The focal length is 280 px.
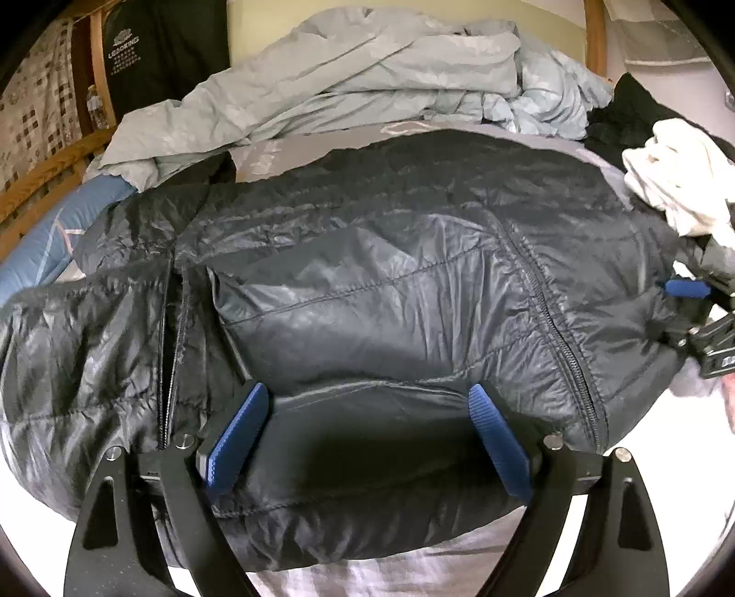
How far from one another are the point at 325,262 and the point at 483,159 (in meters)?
0.21

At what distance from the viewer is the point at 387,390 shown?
12.5 centimetres

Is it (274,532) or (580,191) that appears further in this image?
(580,191)

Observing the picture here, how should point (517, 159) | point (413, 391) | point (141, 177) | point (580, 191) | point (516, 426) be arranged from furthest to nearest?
point (141, 177), point (517, 159), point (580, 191), point (413, 391), point (516, 426)

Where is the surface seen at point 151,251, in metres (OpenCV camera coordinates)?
(-0.176, -0.045, 0.180)

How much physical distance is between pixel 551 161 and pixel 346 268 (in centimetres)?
27.5

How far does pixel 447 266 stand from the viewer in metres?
0.16

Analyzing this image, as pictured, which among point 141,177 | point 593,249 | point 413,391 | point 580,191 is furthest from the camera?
point 141,177

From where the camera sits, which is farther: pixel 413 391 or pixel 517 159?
pixel 517 159

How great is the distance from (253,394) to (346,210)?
16.2 cm

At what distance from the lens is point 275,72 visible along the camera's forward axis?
17.96 inches

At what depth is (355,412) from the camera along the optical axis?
11.4 cm

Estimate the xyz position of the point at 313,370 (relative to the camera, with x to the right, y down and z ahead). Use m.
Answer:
(-0.026, 0.032, 0.137)

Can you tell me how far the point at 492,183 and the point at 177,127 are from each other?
69.5 centimetres

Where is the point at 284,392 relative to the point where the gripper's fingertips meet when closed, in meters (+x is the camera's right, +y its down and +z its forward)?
(-0.041, 0.009, 0.005)

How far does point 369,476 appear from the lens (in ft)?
0.31

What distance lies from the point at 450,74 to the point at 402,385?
711 millimetres

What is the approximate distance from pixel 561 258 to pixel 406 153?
8.72 inches

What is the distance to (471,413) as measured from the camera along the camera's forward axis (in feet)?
0.34

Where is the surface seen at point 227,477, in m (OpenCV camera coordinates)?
(-0.042, 0.052, 0.067)

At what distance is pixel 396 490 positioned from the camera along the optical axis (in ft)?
0.30

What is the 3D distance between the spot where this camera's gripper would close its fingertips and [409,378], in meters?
0.02

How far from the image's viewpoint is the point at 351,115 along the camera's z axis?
55.1 centimetres

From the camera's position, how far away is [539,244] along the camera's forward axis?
0.15 m

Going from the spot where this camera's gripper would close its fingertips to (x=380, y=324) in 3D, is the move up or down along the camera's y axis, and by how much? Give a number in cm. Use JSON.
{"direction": "up", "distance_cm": 2.6}

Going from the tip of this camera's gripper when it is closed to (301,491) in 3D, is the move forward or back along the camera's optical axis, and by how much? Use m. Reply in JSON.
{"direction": "back", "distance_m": 0.044}

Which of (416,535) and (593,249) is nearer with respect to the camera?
(416,535)
